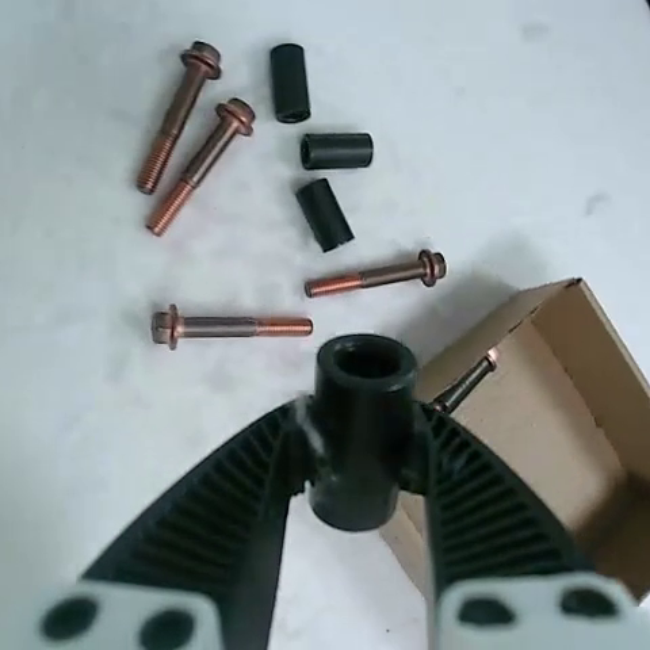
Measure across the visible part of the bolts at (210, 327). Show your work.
Physical size: about 7.3 cm
Endpoints: (152, 327), (312, 327)
Size in the image = 312 - 152 = 160 px
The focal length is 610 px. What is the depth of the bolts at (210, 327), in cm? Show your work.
Depth = focal length * physical size / size in the image = 610 * 7.3 / 160 = 27.8 cm
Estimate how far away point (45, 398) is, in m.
0.262
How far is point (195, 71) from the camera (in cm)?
27.8
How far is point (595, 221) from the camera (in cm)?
38.4
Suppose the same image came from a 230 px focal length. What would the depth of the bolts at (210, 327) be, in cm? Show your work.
Depth = focal length * physical size / size in the image = 230 * 7.3 / 160 = 10.5 cm
